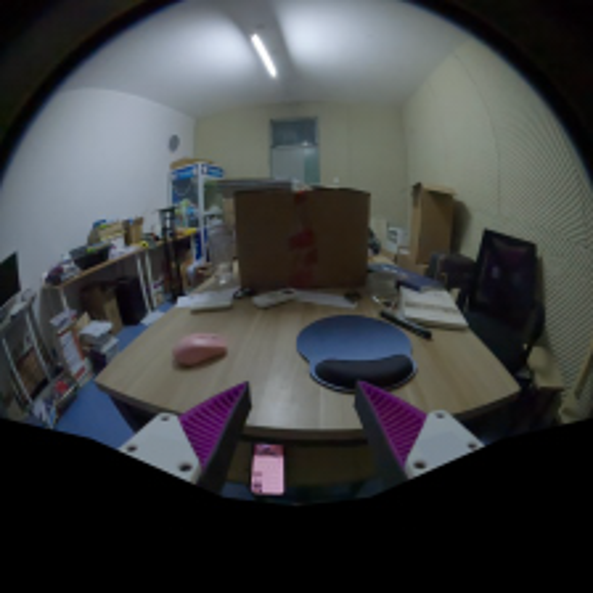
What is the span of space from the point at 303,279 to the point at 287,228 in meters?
0.17

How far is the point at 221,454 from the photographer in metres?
0.08

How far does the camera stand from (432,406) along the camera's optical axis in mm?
264

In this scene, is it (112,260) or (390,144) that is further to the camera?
(390,144)

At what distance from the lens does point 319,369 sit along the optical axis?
356 mm

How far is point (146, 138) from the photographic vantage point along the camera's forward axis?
2200mm

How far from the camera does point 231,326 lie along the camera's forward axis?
51.6 cm

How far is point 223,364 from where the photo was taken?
0.39m

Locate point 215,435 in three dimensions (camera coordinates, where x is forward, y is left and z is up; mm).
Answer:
(88, 38, -65)

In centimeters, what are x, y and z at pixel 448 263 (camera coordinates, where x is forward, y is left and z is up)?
(161.7, -126.6, 27.1)

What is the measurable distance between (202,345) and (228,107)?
4.68m

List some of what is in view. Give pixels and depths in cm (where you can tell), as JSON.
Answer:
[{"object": "pink mouse", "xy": [202, 353], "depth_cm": 38.6}, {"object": "small pink rectangle", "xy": [268, 469], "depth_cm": 41.3}, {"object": "black office chair", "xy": [504, 287]}, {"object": "blue floor", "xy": [93, 411]}, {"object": "wooden table", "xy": [266, 371], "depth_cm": 36.7}, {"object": "large cardboard box", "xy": [300, 234], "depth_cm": 68.1}]

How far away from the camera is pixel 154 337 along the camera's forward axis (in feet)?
1.51

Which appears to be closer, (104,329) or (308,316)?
(308,316)

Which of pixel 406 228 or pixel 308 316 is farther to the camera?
pixel 406 228

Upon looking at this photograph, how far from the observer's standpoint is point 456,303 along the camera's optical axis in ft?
4.00

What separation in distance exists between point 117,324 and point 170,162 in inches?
110.84

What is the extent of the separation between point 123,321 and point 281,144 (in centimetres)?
369.0
